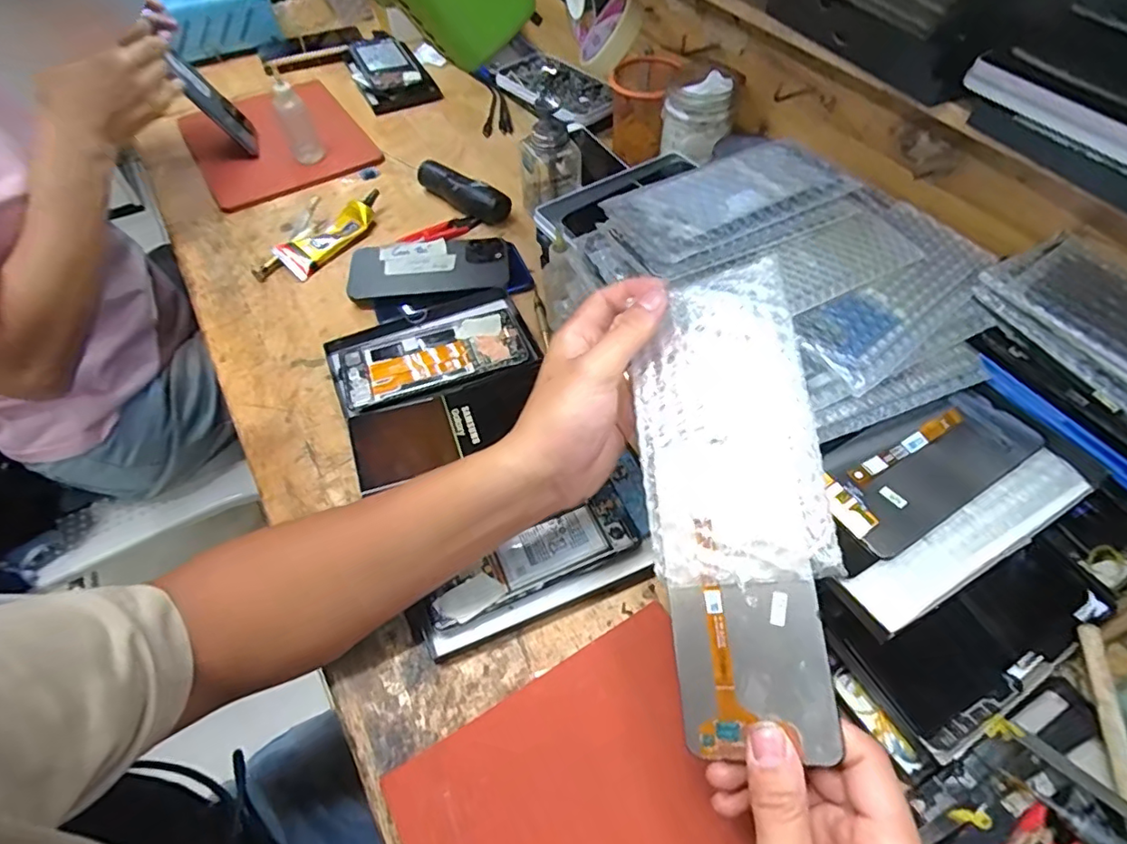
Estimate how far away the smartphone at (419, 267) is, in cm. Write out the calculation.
Edge pixels: (347, 277), (509, 261)
Actual size across the line of sight: about 16.7 cm
Apparent size = sqrt((509 - 347)^2 + (277 - 261)^2) = 163 px
Focal length: about 570 px
Distance from the camera = focal length * actual size / apparent size = 570 * 16.7 / 163 = 58.4 cm
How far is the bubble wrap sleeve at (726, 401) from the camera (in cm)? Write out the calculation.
Edge pixels: (695, 282), (755, 581)
Actual size across the line of sight: about 16.4 cm
Apparent size = sqrt((755 - 695)^2 + (581 - 282)^2) = 305 px
Distance from the camera = focal length * actual size / apparent size = 570 * 16.4 / 305 = 30.6 cm
